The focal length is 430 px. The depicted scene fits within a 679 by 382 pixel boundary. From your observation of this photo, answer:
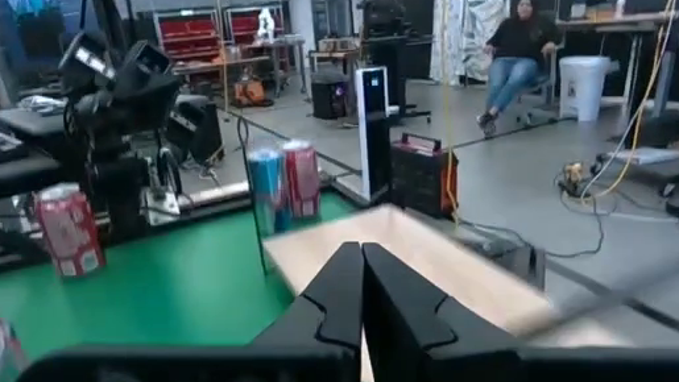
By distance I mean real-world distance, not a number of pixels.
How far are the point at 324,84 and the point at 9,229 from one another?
395.1 centimetres

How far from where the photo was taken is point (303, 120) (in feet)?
15.098

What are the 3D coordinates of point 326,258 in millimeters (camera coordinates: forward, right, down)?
(494, -16, 78)

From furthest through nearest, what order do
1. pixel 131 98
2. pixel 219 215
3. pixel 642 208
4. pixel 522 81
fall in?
pixel 522 81 > pixel 642 208 > pixel 219 215 > pixel 131 98

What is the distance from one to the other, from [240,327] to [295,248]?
0.114 m

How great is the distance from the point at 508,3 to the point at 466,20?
0.398 metres

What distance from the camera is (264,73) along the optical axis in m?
4.624

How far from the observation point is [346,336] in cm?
6.1

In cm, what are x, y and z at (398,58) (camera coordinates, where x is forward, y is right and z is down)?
(394.4, 54.2, -122.1)

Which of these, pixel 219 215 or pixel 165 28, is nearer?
pixel 219 215

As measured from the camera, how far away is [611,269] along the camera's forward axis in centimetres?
195.1

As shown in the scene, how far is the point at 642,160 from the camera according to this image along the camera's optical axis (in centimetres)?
319.0

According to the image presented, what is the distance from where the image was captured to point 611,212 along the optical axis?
8.141 ft

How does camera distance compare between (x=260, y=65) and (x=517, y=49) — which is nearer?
(x=517, y=49)

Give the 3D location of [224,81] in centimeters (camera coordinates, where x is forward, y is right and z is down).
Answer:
(449.8, -123.1, -117.8)

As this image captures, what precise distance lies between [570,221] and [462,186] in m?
0.738

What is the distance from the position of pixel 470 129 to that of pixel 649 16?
5.118 ft

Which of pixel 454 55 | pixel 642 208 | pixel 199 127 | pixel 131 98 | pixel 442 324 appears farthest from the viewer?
pixel 454 55

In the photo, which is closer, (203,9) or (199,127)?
(199,127)

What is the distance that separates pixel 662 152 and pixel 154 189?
3756 millimetres

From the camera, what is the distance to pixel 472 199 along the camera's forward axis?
8.959ft

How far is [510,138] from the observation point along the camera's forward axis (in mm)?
3930

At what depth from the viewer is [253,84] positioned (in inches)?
182.68
